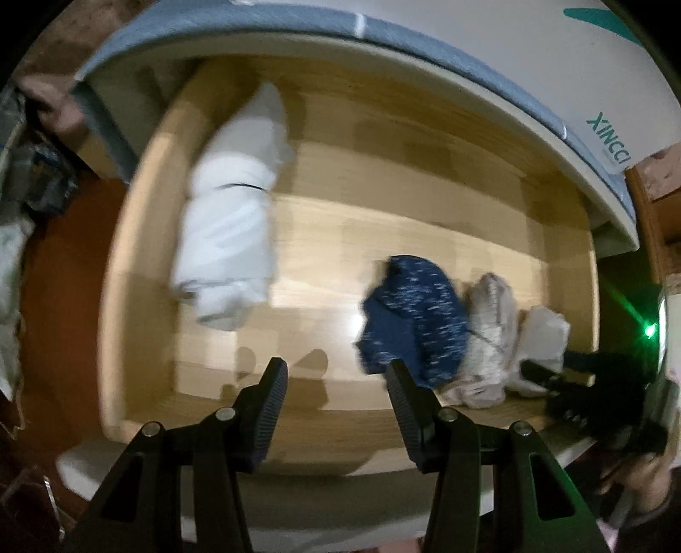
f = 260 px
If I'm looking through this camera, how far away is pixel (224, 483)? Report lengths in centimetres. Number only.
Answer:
4.6
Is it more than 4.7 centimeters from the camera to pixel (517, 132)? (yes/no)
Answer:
yes
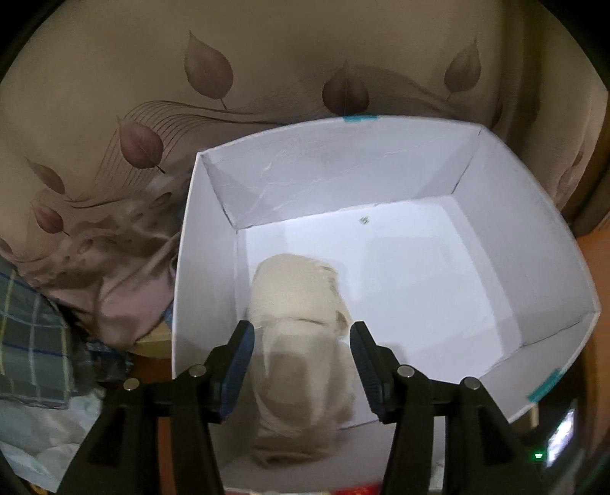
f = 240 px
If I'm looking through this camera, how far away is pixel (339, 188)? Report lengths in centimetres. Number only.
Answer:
22.8
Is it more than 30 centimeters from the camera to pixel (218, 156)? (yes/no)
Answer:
no
